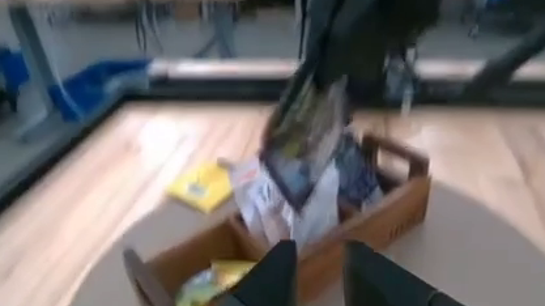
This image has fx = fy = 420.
If a detector's box slid from the yellow packet at (203, 188) onto the dark packet at (303, 127) by mistake, did it slide right or left? -> right
If a flash went off at the camera, which object would its light reach first, the dark packet at (303, 127) or the yellow packet at (203, 188)? -> the dark packet
As a shutter curtain closes across the frame starting from the left, which is hidden last, the yellow packet at (203, 188) or the dark packet at (303, 127)? -> the dark packet
For an observer way out past the dark packet at (303, 127) and the yellow packet at (203, 188), facing the camera, which would be the foreground object, the dark packet at (303, 127) or the yellow packet at (203, 188)? -> the yellow packet
Scanning upward from the bottom edge of the image, which of the dark packet at (303, 127) or the yellow packet at (203, 188) do you hit first? -> the yellow packet
Looking from the bottom of the picture upward, is the dark packet at (303, 127) seen later than the yellow packet at (203, 188)? -> yes
